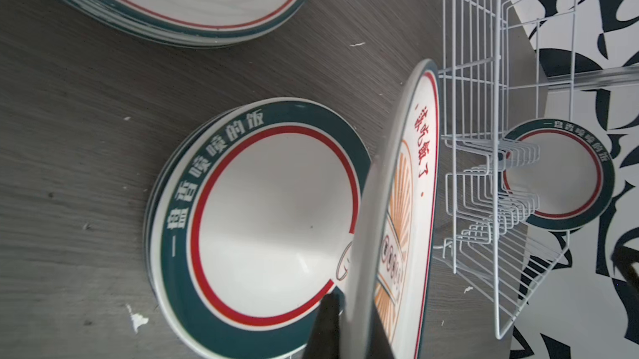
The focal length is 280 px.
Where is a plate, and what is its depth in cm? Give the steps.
Location: (572, 175)
Opposite edges: (555, 230), (562, 120)
Apparent span = √((562 - 555)² + (230 - 120)²) = 110 px
True span ≈ 16.6 cm
Distance from the camera = focal length · true span / apparent span = 280 · 16.6 / 110 = 42.3 cm
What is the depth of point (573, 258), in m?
0.68
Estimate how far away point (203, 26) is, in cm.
16.5
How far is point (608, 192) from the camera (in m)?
0.41
